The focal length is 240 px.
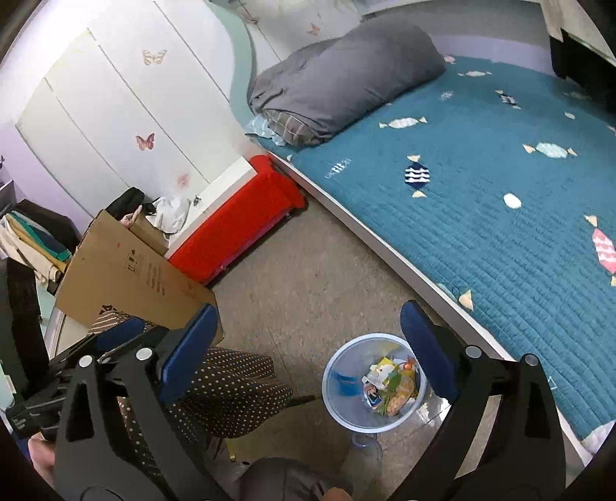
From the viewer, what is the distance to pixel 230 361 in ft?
1.267

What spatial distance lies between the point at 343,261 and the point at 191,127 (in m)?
1.121

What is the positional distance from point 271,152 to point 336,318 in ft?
2.692

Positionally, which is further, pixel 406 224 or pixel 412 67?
pixel 412 67

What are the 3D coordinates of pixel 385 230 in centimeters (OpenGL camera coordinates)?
(16.2, 1.6, -49.1)

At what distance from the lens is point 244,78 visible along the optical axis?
110.0cm

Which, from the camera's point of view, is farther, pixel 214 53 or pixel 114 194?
pixel 114 194

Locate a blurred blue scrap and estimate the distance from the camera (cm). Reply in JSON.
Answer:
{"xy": [347, 379], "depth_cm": 59.0}

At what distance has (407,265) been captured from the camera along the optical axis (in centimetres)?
44.4

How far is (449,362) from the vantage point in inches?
2.48

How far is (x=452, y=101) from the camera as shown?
640 mm

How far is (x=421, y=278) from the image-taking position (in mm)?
409

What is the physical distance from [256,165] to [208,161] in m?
0.339

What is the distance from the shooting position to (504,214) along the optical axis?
346mm

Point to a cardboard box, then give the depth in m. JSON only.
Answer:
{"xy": [130, 269], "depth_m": 0.780}

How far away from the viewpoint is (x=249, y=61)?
3.454ft

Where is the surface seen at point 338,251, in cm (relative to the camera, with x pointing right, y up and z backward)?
(13.4, -6.3, -107.3)

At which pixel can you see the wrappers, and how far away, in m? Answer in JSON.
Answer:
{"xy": [392, 385], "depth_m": 0.572}

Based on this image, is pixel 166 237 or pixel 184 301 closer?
pixel 184 301

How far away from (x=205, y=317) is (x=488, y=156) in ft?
2.112
